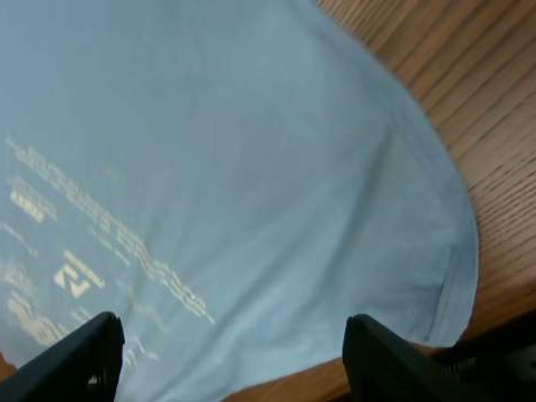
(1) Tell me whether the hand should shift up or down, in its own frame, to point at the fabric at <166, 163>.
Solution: down
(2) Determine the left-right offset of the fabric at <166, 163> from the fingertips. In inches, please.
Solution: left: 2.1 inches
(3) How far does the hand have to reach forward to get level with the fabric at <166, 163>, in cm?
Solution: about 20.4 centimeters
